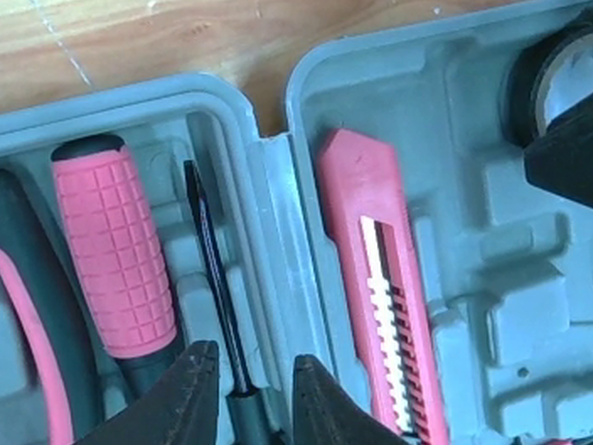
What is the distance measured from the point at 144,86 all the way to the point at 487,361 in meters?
0.136

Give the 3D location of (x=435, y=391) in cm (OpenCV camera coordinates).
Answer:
(4.3, 5.2, 20.1)

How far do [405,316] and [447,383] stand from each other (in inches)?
1.10

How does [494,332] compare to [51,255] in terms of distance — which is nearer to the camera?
[51,255]

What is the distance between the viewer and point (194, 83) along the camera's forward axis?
0.160m

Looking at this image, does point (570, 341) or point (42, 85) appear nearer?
point (42, 85)

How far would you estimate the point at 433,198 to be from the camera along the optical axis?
0.668ft

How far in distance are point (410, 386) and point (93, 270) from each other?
10.1 cm

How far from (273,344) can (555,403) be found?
10.3 centimetres

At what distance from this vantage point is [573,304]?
220mm

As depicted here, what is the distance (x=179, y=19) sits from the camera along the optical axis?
18.1cm

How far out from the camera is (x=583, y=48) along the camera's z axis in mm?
192

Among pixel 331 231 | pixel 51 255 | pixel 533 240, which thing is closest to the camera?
pixel 51 255

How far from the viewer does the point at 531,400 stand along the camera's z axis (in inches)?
8.54

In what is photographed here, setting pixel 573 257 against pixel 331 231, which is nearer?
pixel 331 231

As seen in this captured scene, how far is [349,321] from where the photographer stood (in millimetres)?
189

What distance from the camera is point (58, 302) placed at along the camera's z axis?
0.160 m

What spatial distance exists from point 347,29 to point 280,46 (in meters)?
0.021

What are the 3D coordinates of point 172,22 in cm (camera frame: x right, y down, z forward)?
(-3.3, -5.3, 18.0)

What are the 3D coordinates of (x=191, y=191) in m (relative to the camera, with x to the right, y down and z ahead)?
(-0.028, -0.008, 0.174)

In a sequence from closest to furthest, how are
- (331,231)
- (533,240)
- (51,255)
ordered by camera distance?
(51,255)
(331,231)
(533,240)

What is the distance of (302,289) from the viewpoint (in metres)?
0.179

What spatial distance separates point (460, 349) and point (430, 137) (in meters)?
0.065
